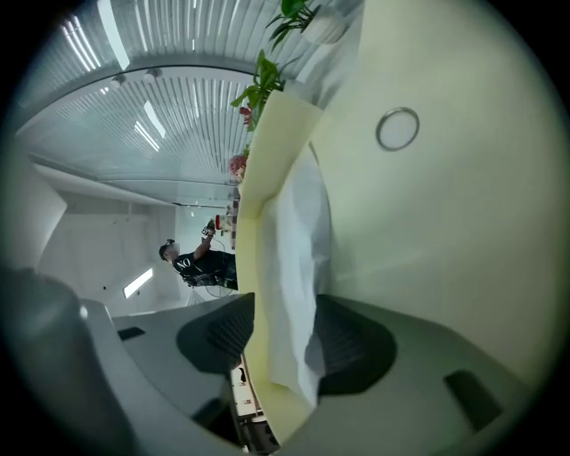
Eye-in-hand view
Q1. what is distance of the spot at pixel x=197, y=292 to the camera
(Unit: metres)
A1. Roughly 3.664 m from the viewpoint.

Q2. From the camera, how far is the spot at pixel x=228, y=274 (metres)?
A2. 1.527 m, roughly.

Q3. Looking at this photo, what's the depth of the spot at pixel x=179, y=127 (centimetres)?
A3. I'd say 36.3 cm.

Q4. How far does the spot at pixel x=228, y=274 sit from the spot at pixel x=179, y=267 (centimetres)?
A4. That's roughly 58.7 cm.

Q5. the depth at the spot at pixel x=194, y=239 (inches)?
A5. I'd estimate 137.6 in.

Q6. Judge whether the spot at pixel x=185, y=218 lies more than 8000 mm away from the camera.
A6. Nope

